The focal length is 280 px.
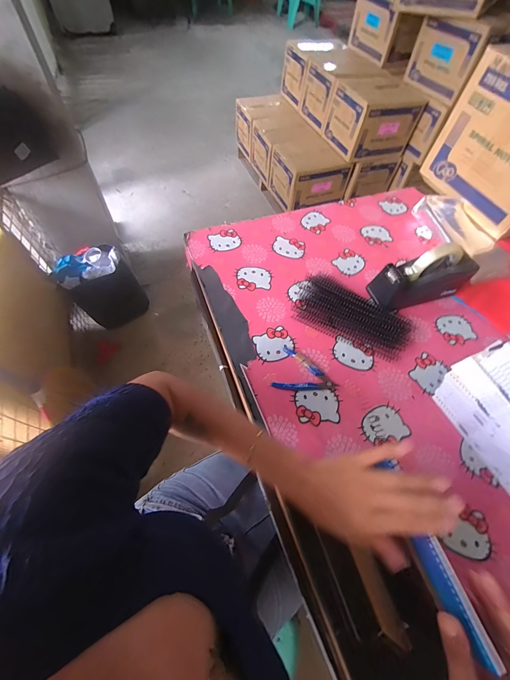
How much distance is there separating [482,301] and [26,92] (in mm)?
1443

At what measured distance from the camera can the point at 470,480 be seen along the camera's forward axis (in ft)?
1.55

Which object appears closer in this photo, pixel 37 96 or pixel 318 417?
pixel 318 417

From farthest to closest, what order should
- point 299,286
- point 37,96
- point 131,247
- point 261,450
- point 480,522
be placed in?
1. point 131,247
2. point 37,96
3. point 299,286
4. point 480,522
5. point 261,450

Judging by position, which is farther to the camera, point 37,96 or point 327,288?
point 37,96

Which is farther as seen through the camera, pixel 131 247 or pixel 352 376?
pixel 131 247

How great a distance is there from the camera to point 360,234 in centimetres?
77.2

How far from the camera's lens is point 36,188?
1134 mm

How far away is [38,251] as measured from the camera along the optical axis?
1.30 meters

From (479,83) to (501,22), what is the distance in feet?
4.28

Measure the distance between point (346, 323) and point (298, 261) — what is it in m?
0.20

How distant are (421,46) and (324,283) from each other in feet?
6.87

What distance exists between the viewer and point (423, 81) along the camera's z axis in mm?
1748

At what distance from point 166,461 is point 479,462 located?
1.11 metres

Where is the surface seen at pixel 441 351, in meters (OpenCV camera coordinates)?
(0.393, 0.025, 0.599)

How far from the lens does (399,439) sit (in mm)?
501

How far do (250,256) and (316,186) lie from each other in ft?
4.93

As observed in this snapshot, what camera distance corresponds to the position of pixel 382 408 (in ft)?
1.72

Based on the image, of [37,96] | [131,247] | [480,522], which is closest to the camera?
[480,522]

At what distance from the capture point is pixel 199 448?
4.226 feet

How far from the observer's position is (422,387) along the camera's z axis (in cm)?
55.3

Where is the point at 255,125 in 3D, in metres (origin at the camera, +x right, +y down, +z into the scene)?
(0.002, -1.634, 2.167)

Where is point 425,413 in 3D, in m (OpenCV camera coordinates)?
(0.318, 0.136, 0.531)
